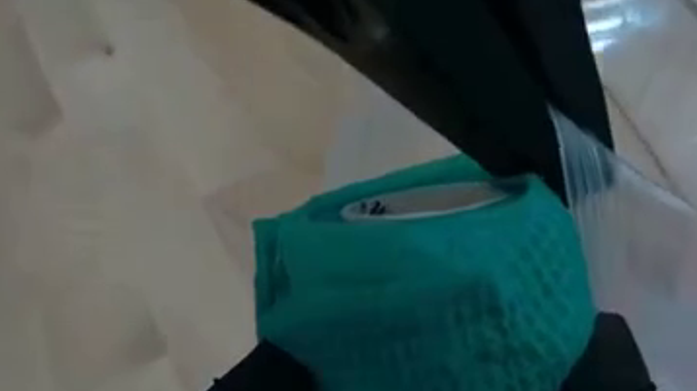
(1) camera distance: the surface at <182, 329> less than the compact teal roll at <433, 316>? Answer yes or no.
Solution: no
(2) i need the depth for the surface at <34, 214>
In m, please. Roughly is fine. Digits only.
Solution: 0.32
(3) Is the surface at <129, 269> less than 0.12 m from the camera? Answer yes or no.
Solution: no
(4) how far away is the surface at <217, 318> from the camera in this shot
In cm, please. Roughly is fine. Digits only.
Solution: 27
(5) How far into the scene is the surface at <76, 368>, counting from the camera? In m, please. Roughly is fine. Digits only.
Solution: 0.26
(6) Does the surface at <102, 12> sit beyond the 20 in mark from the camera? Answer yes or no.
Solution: no
